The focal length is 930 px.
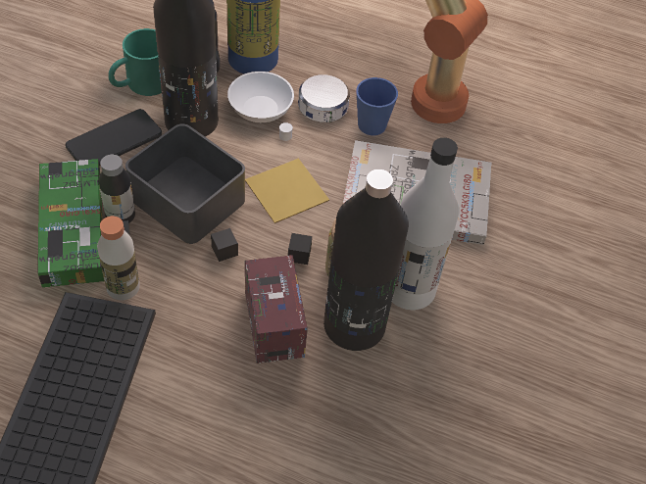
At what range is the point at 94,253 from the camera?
4.296ft

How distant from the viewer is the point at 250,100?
1557 millimetres

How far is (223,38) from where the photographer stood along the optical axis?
1652 millimetres

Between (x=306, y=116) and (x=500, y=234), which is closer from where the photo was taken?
(x=500, y=234)

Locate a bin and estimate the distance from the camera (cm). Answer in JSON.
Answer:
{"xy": [186, 182], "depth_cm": 144.2}

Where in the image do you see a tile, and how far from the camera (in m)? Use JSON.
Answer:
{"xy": [286, 190], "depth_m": 1.445}

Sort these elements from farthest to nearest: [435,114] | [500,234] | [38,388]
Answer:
[435,114], [500,234], [38,388]

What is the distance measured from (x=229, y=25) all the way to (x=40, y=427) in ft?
2.39

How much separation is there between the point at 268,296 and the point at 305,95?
0.43 m

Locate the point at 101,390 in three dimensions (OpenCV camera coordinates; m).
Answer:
(-0.287, 0.193, 1.204)

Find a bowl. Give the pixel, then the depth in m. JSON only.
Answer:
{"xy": [261, 96], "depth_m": 1.565}

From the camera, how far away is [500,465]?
119.5 cm

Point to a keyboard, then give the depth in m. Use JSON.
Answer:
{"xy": [72, 396], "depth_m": 1.199}

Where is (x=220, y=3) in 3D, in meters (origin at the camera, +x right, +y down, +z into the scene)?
(-0.189, -0.439, 1.709)

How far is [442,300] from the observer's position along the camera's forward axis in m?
1.34

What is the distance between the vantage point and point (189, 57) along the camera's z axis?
1362mm

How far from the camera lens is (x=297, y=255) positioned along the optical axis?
1.35 m

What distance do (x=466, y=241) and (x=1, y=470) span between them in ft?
2.38

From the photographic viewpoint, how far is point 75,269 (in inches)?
50.86

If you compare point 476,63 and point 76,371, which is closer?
point 76,371

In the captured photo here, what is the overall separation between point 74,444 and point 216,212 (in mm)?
395
